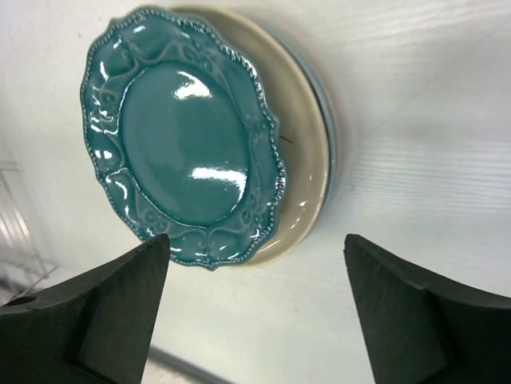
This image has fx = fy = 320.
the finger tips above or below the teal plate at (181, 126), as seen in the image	below
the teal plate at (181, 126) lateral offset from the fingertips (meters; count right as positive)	-0.057
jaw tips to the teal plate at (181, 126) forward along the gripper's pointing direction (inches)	4.8
